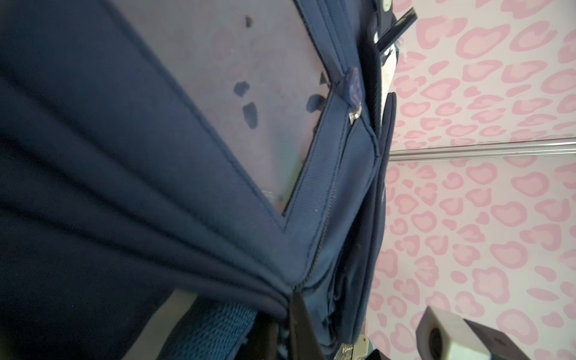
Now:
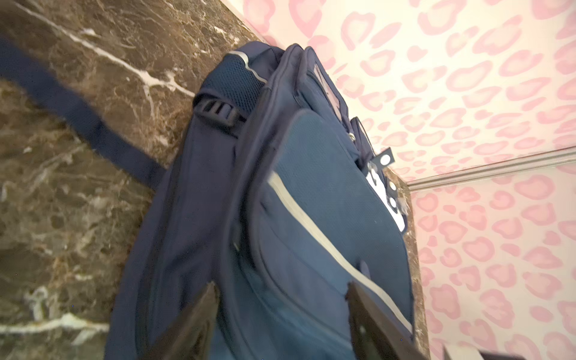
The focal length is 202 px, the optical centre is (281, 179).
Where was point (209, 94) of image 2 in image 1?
out of view
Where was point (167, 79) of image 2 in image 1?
out of view
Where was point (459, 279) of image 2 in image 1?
[402, 245]
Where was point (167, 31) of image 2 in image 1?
out of view
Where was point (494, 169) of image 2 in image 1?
[455, 152]
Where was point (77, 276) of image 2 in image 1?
out of view
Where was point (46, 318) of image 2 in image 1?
out of view
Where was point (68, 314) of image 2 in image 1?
out of view
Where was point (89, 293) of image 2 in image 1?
out of view
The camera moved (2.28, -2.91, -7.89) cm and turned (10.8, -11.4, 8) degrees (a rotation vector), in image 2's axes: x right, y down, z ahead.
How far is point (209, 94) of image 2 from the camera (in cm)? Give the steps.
Match in image 1: out of view, so can't triangulate
Depth by eye ≈ 20.3 cm
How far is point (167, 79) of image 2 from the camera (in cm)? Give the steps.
Match in image 1: out of view, so can't triangulate
Depth by eye ≈ 24.3 cm
